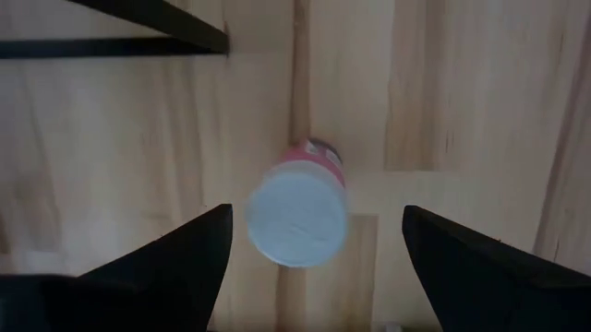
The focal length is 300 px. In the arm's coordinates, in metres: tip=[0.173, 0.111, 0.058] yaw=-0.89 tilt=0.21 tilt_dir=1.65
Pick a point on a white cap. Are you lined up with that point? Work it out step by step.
White cap: at (297, 214)
Going straight down, the gripper lands at: (325, 220)
Offset right in the image ≈ -0.009 m
Offset up in the image ≈ 0.005 m
Image right, in the arm's axes = (cos(yaw), sin(yaw)) = (cos(-0.89), sin(-0.89)) = (0.629, -0.777)
Image up, in the arm's axes = (-sin(yaw), cos(yaw)) = (0.777, 0.629)
Move = offset right · image right + offset up · image up = -0.009 · (0.629, -0.777) + 0.005 · (0.777, 0.629) = (-0.002, 0.010) m
Target = tip + move = (0.173, 0.111) + (-0.002, 0.010) = (0.171, 0.121) m
Distance to move = √((-0.002)² + 0.010²) = 0.010 m
Lined up (within 0.02 m)? 0.010 < 0.02, so yes
